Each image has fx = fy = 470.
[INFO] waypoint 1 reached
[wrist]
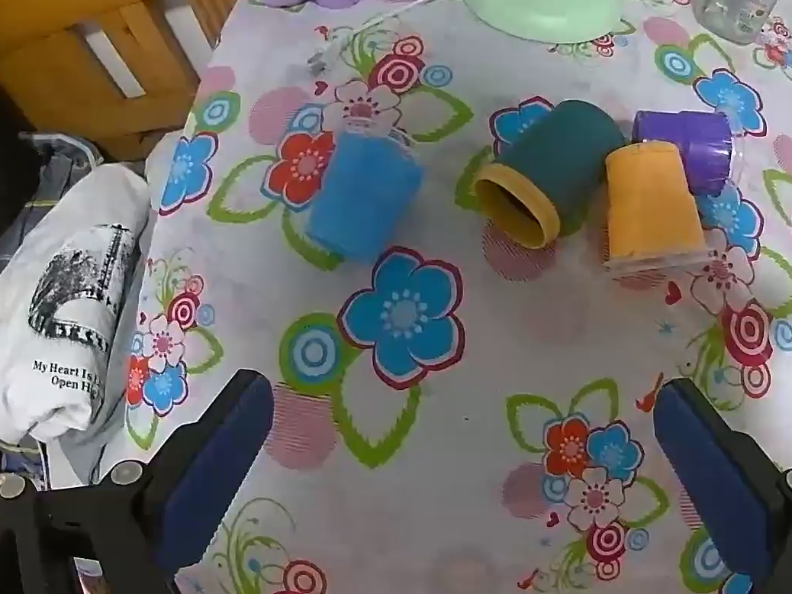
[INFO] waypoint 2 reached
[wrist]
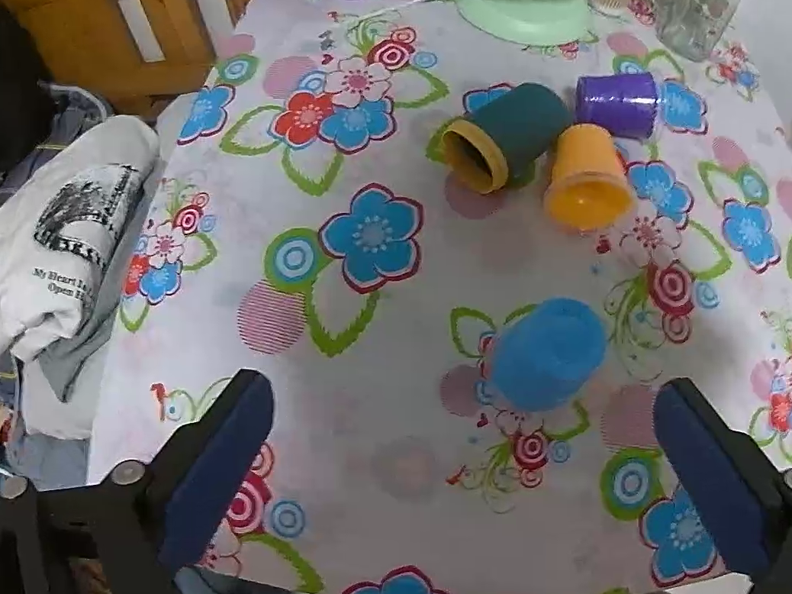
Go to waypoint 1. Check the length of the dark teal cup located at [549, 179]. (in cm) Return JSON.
{"estimate_cm": 11.6}
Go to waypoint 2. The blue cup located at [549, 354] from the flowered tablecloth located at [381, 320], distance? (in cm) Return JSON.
{"estimate_cm": 13.8}
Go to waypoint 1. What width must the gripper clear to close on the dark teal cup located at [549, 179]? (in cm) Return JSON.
{"estimate_cm": 7.2}
